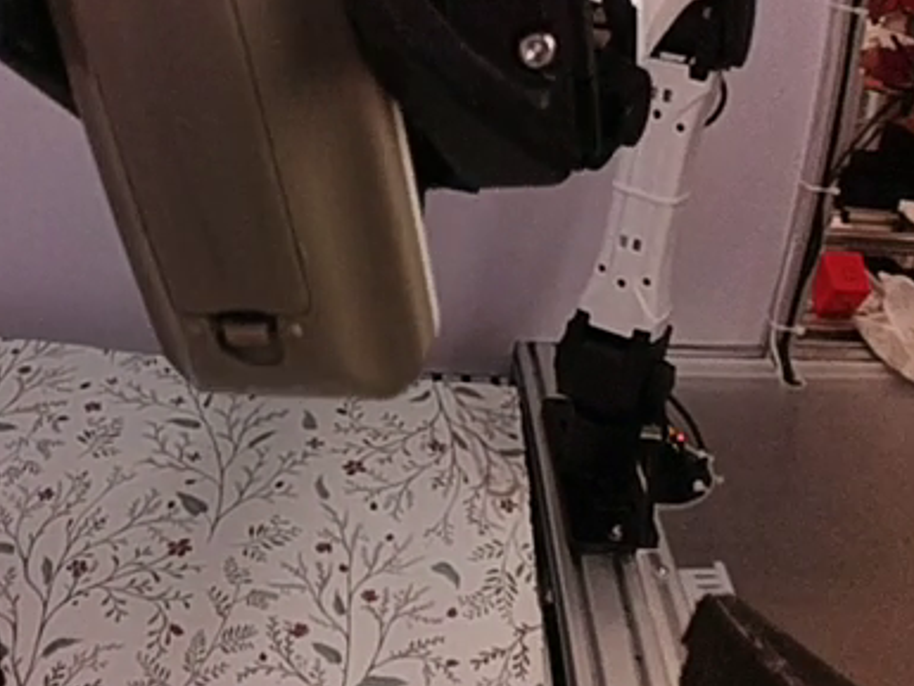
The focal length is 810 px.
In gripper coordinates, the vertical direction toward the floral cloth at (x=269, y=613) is down.
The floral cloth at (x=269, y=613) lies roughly 45 cm from the fingertips.
